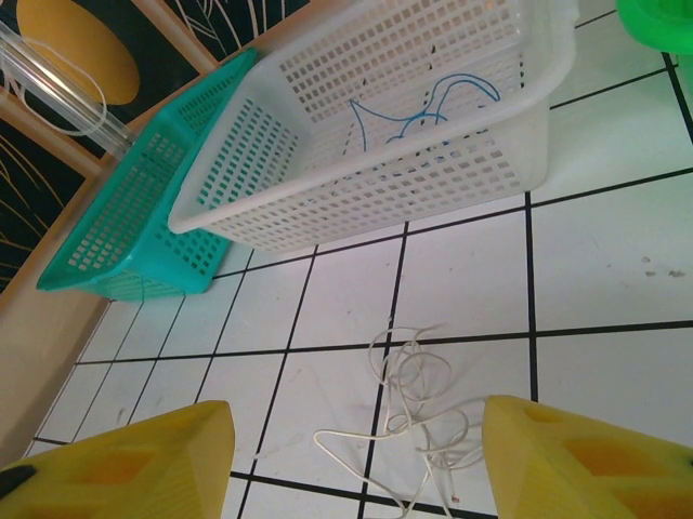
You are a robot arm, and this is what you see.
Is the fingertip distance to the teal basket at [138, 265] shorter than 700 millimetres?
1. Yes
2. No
1. Yes
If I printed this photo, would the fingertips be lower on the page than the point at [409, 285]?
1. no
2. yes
2. yes
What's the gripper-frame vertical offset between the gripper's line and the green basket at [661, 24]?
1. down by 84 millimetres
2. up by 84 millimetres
2. up by 84 millimetres
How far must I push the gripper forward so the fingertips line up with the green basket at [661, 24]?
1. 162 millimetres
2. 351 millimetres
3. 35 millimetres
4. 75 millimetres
1. 162 millimetres
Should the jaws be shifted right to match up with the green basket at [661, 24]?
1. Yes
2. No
1. Yes
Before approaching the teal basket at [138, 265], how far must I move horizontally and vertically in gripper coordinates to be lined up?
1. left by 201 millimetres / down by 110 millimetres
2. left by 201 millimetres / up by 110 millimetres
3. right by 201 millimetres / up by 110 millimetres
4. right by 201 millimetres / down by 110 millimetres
1. left by 201 millimetres / down by 110 millimetres
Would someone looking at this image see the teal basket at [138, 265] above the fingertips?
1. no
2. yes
2. yes
